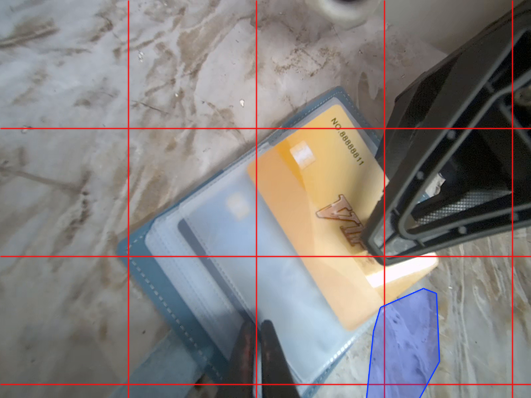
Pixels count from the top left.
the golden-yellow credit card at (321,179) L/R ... Right
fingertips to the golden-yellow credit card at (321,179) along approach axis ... 36 millimetres
